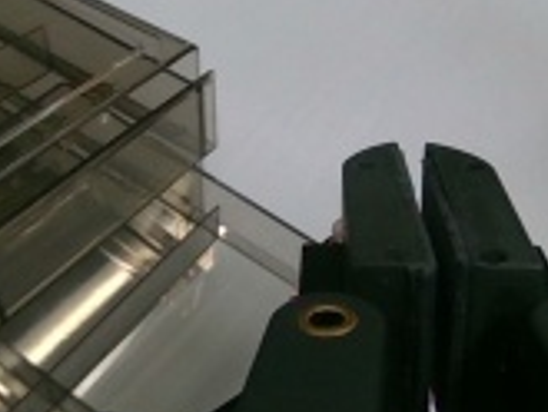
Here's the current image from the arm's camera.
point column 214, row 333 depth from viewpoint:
10.6 inches
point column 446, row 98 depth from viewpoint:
14.2 inches
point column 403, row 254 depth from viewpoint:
3.2 inches
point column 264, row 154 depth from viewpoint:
13.0 inches
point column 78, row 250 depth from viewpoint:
8.3 inches
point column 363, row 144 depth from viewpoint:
13.2 inches
